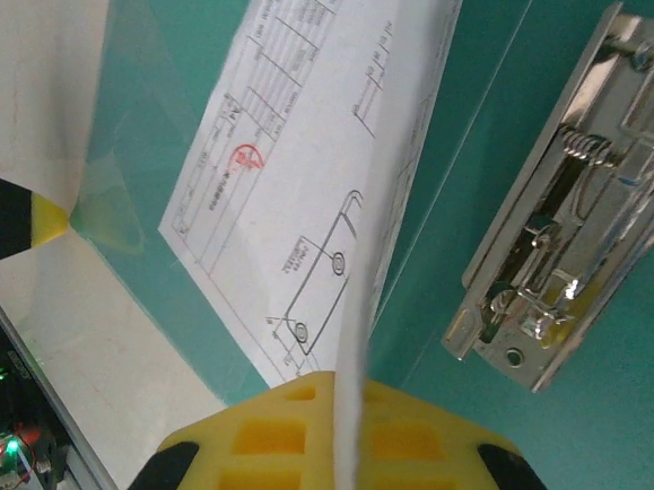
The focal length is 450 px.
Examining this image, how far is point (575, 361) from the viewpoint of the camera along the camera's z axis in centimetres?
12.1

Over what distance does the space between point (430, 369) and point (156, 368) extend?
181mm

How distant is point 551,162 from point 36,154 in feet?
1.212

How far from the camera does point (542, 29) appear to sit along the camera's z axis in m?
0.116

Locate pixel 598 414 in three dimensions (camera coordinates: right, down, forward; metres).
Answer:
(0.073, 0.046, 0.119)

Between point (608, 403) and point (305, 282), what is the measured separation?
4.23 inches

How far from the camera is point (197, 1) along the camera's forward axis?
0.203 m

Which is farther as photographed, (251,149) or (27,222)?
(27,222)

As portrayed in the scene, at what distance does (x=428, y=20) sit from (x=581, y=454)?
134mm

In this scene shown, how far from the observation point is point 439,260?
0.143 meters

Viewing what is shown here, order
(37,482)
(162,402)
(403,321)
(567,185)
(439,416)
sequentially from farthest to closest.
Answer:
(37,482), (162,402), (403,321), (567,185), (439,416)

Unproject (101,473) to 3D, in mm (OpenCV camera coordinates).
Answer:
(-170, 172, 336)

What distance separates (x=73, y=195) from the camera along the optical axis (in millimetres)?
309

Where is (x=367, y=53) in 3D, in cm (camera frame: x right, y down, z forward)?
(1.4, -6.5, 14.8)

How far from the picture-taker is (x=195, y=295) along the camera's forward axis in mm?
230

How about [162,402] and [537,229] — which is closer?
[537,229]

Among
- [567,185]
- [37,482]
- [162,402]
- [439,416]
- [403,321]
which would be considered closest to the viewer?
[439,416]

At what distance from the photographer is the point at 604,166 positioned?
0.109m

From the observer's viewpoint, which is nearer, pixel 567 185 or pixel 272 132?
pixel 567 185

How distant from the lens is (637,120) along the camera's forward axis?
0.345 feet

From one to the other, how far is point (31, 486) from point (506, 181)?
20.76 inches

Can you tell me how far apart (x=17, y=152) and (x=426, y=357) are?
38.4cm

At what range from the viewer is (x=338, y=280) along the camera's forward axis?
0.168m
